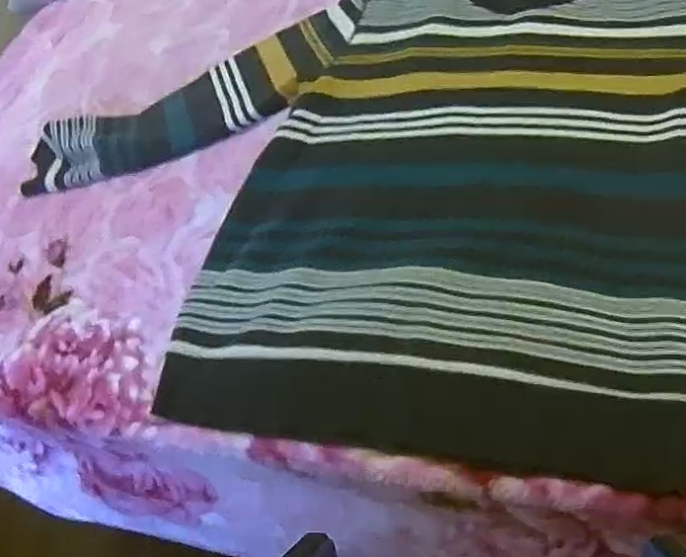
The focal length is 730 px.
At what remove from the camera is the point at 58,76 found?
3.666 feet

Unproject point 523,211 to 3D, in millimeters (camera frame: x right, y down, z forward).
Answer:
(144, -55, 584)

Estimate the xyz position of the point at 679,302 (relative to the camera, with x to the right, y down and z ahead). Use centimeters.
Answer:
(23.6, 1.4, 48.3)

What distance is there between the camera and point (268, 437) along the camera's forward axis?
22.34 inches

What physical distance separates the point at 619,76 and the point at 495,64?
0.13m

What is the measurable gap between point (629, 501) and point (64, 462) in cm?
60.5

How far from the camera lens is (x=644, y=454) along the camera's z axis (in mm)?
435

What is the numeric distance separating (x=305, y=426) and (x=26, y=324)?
1.288ft

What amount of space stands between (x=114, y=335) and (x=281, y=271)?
0.617 ft

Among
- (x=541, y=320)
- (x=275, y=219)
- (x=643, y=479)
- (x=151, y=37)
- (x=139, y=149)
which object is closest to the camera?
(x=643, y=479)

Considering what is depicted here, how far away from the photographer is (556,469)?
0.46 m

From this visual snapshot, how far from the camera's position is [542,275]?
54.1 cm

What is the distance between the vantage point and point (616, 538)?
46.7cm

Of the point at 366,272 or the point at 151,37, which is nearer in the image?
the point at 366,272

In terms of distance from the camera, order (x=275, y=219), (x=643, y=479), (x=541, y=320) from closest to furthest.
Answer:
(x=643, y=479) → (x=541, y=320) → (x=275, y=219)

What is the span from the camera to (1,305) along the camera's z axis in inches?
31.62

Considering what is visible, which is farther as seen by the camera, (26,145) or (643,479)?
(26,145)

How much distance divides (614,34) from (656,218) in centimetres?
26.0

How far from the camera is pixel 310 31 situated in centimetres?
89.3

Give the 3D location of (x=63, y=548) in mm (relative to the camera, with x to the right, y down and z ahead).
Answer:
(-526, 460, 1208)

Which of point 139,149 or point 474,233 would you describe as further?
point 139,149

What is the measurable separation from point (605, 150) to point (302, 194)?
281 mm

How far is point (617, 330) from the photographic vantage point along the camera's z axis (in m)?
0.49
